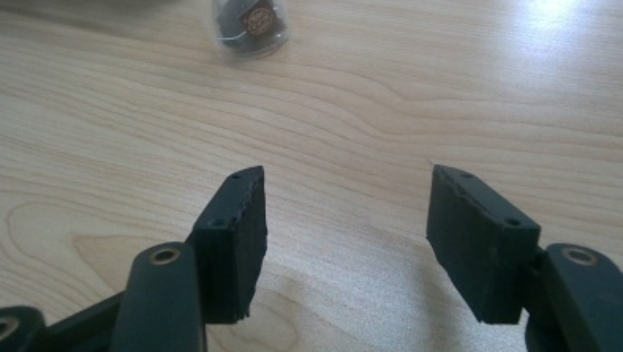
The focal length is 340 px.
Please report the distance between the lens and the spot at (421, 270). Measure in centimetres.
11.7 cm
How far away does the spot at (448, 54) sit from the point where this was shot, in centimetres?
18.8 cm
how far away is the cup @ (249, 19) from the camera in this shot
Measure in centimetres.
18.9 cm
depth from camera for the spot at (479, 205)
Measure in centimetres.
7.5 cm
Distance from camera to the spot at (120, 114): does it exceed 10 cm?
yes
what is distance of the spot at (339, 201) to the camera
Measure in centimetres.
13.9 cm
